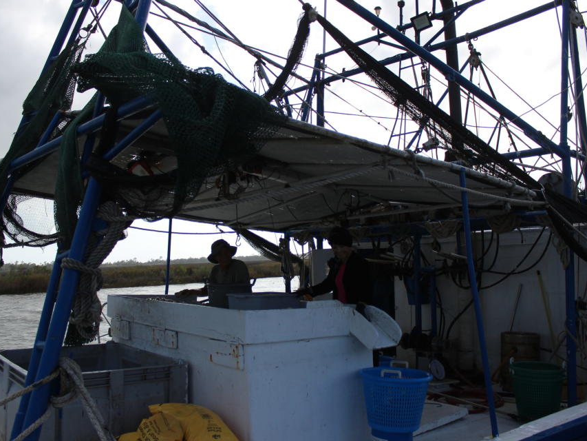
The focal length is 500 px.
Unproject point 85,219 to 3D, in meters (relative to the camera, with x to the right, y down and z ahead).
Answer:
(-1.02, -0.01, 2.46)

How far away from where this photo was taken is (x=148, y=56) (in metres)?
2.32

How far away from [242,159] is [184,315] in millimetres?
1208

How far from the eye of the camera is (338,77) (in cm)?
654

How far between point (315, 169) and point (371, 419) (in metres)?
1.85

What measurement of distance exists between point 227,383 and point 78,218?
1.24 meters

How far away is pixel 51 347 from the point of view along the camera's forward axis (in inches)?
93.5

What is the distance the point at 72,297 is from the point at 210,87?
1204mm

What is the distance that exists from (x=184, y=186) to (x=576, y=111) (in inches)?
180

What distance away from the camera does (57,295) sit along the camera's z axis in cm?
249

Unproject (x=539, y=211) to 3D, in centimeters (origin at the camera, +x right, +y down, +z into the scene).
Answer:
(237, -9, 487)

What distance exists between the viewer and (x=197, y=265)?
6322cm

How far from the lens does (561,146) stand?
5.02m

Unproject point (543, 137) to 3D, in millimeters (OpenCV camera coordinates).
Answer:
(2568, -853, 5180)

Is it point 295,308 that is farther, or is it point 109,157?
point 295,308

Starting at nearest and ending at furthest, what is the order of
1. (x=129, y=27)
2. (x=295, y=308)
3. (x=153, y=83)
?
(x=153, y=83)
(x=129, y=27)
(x=295, y=308)

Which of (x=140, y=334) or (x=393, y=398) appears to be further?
(x=140, y=334)

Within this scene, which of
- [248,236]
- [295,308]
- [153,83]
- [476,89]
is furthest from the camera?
[248,236]

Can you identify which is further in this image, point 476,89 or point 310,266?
point 310,266

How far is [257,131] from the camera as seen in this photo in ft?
8.13

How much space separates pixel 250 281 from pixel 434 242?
2.77 meters

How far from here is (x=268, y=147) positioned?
3222mm

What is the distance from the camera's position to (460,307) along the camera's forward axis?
6426mm
